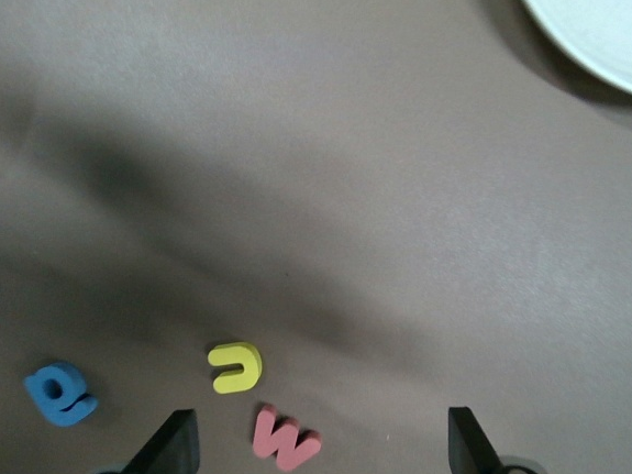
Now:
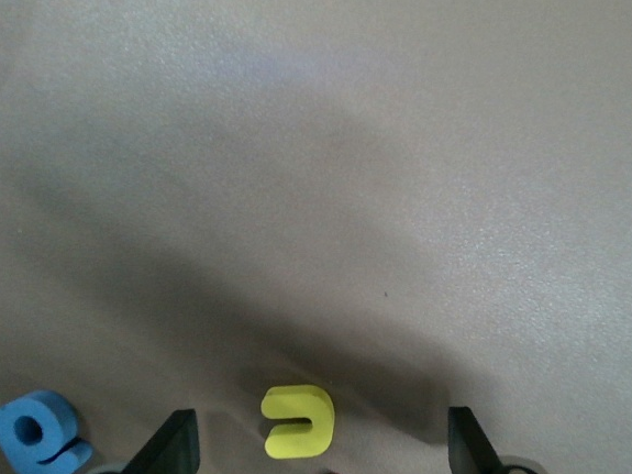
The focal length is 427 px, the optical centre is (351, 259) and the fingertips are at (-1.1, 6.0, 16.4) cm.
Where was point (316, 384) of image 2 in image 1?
[248, 341]
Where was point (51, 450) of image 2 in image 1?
[68, 402]
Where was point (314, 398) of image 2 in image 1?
[246, 350]
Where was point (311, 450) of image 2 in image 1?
[245, 385]
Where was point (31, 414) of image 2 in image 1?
[54, 377]
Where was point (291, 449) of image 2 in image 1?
[231, 386]
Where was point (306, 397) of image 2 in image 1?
[240, 350]
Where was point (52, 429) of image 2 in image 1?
[68, 387]
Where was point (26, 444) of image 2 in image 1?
[51, 398]
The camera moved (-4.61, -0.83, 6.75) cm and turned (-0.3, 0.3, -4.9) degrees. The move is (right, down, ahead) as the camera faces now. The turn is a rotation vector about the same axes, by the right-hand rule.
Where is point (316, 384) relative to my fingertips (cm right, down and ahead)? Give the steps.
In image 1: (248, 341)
Lens distortion: small
Corrected for the turn = (248, 341) rotated by (0.3, -0.3, 4.9) degrees = (239, 330)
Shift in x = 239 - 316 = -77 px
Pixels from centre = 239 - 351 = -112 px
Depth = (focal length × move right - pixels from centre × move ahead) / shift = (427 × (-4.61) - (-112) × 6.75) / (-77) = (-1968.47 - (-756)) / (-77) = -1212.47 / (-77) = 15.7 cm
Right of the camera = (x - centre x) × depth / focal length = (316 - 351) × 15.7 / 427 = -1.3 cm
Down from the camera = (y - centre y) × depth / focal length = (384 - 259) × 15.7 / 427 = 4.6 cm
Offset = (right, down, depth) - fingertips = (-1.3, 4.6, 15.7) - (-1.1, 6.0, 16.4) = (-0.2, -1.4, -0.7) cm
Would the fingertips close on that exact spot? maybe
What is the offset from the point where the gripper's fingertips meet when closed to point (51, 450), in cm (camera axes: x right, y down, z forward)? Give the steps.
In image 1: (68, 402)
Lens distortion: small
Corrected for the turn = (68, 402) rotated by (0.3, -0.3, 4.9) degrees = (54, 375)
Shift in y = 375 - 450 = -75 px
Pixels from centre = 375 - 259 = 116 px
Depth = (focal length × move down - pixels from centre × move ahead) / shift = (427 × (-0.83) - 116 × 6.75) / (-75) = (-354.41 - 783) / (-75) = -1137.41 / (-75) = 15.2 cm
Right of the camera ≈ -10.8 cm
Down from the camera ≈ 6.9 cm
Offset = (right, down, depth) - fingertips = (-10.8, 6.9, 15.2) - (-1.1, 6.0, 16.4) = (-9.7, 0.9, -1.2) cm
Would the fingertips close on that exact spot? no
